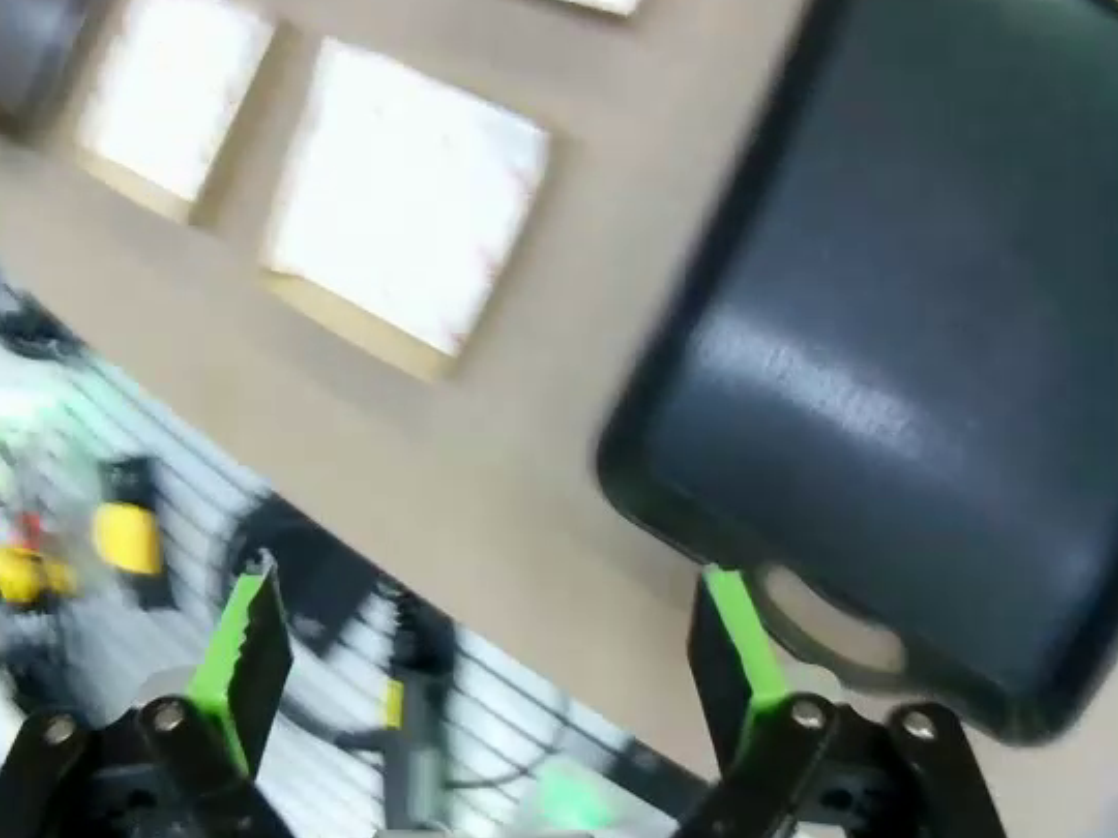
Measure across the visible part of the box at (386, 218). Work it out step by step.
True size ≈ 14.8 cm
Opposite edges: (336, 332), (445, 86)
Size in pixels = sqrt((445 - 336)^2 + (332 - 86)^2) = 269 px
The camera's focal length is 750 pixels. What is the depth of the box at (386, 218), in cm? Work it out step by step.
Depth = focal length * true size / size in pixels = 750 * 14.8 / 269 = 41.3 cm
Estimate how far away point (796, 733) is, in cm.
8.4
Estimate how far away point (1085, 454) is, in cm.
27.9
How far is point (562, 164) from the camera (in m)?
0.378
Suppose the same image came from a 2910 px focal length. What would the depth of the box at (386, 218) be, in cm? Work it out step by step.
Depth = focal length * true size / size in pixels = 2910 * 14.8 / 269 = 160.1 cm
